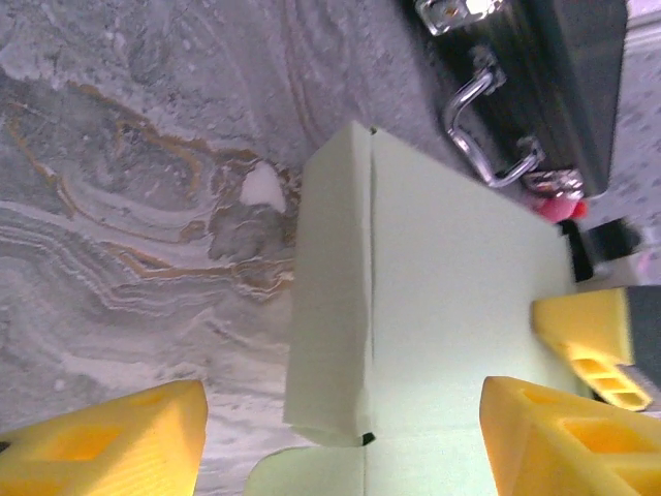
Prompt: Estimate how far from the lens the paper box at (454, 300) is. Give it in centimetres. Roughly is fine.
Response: It's roughly 14 cm from the lens.

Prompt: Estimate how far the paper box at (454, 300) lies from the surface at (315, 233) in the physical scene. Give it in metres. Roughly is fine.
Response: Roughly 0.06 m.

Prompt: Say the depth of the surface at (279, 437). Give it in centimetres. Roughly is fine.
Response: Its depth is about 17 cm.

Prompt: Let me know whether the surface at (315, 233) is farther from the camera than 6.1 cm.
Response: Yes

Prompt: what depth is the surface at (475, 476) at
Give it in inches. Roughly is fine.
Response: I'd say 5 in.

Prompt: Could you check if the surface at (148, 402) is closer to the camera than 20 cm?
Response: Yes

